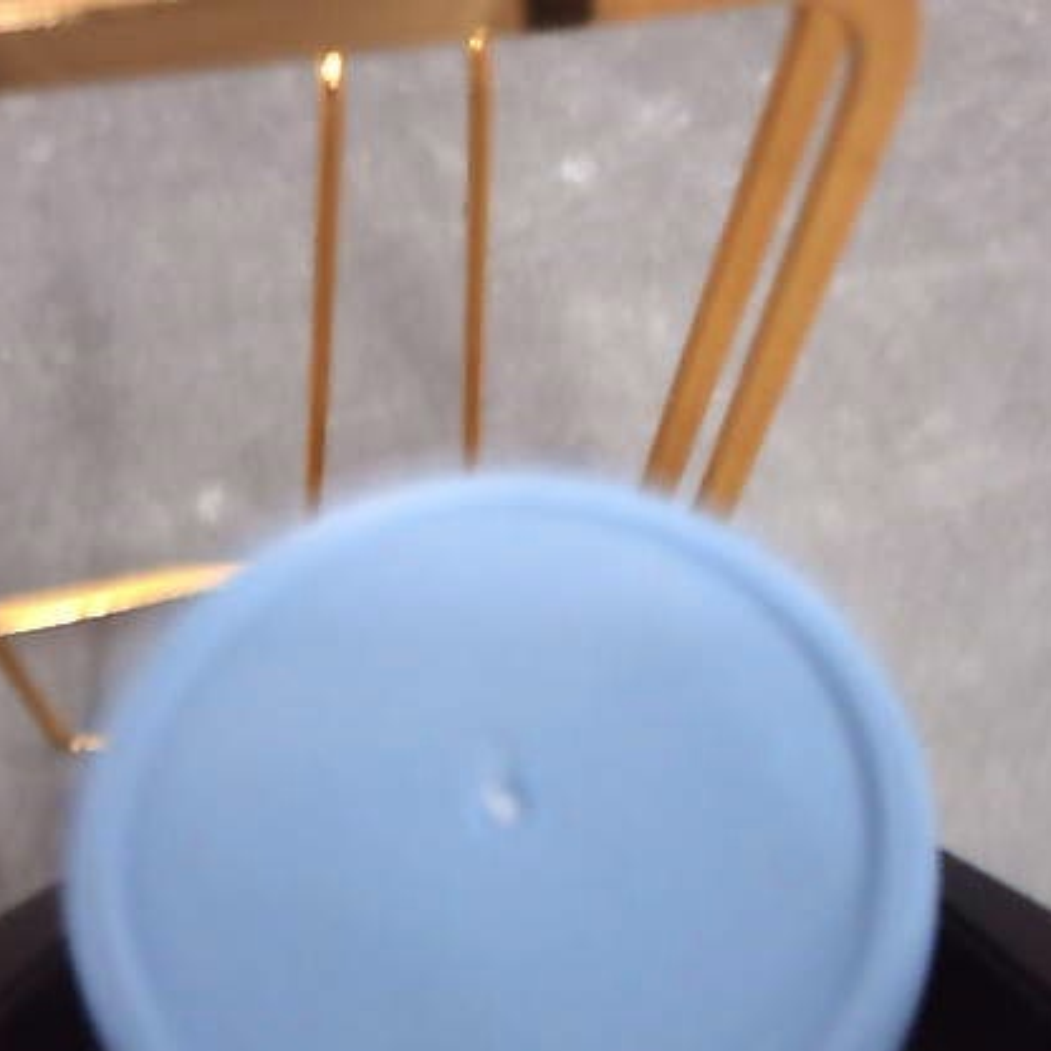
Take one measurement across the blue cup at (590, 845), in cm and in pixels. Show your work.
Real size ≈ 6.2 cm
Opposite edges: (72, 845), (933, 845)
Size in pixels = 933 − 72 = 861 px
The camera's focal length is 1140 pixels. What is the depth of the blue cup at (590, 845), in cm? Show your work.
Distance = focal length × real size ÷ size in pixels = 1140 × 6.2 ÷ 861 = 8.2 cm
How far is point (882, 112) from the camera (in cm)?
15.5
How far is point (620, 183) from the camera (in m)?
0.352
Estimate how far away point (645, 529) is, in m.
0.095
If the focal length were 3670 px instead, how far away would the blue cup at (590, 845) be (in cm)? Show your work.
Distance = focal length × real size ÷ size in pixels = 3670 × 6.2 ÷ 861 = 26.4 cm
